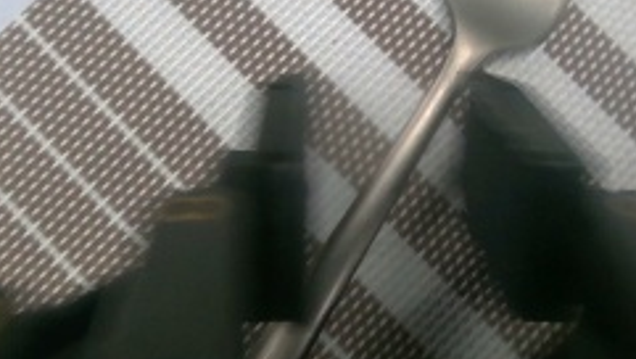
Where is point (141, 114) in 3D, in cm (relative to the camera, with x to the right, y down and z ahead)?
(-3.4, -1.3, 11.3)

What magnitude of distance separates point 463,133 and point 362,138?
0.02 meters

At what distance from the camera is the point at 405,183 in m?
0.11

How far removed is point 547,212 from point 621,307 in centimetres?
1.7

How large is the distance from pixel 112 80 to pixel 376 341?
72mm

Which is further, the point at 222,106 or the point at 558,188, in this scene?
the point at 222,106

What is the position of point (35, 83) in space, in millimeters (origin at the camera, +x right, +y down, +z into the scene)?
(-55, -19, 115)

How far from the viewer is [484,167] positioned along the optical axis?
89 millimetres

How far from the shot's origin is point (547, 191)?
76 millimetres

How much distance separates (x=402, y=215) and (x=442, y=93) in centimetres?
2.4

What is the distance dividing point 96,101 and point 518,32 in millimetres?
83

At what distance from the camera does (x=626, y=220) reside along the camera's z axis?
0.236 feet

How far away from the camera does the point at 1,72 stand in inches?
4.53

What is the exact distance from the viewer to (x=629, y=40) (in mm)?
108

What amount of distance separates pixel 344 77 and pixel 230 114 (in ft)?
0.08

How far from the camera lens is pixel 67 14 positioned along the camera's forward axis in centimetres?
11.5

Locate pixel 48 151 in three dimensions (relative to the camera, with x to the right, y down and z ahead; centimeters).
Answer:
(-5.2, -0.5, 11.3)

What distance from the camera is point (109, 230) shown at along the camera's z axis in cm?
11.2

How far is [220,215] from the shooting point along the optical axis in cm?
7.7

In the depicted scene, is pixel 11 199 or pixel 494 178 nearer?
pixel 494 178

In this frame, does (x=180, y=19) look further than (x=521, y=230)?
Yes
